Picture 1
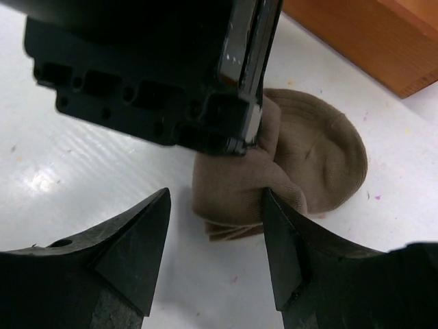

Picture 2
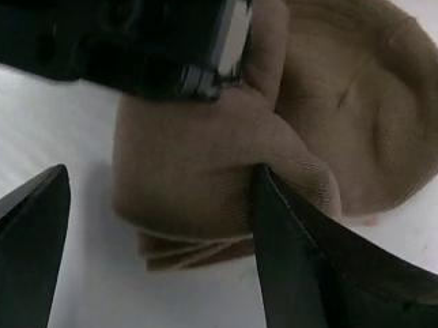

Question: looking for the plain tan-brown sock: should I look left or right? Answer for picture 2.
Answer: Right.

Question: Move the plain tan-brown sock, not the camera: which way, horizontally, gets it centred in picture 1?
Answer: Left.

